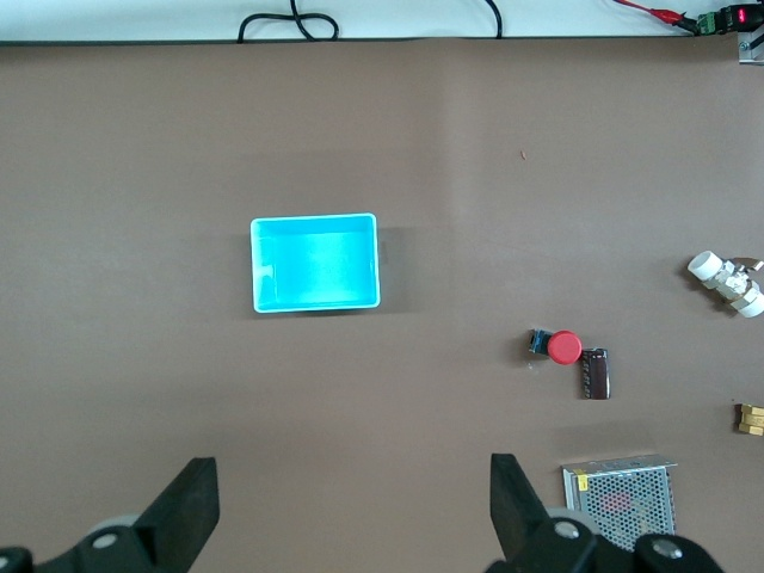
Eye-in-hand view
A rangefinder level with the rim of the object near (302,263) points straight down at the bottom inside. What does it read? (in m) 0.067 m
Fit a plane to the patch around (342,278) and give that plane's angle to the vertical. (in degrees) 89 degrees
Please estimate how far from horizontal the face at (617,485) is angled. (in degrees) 7 degrees
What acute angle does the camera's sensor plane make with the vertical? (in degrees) 88 degrees
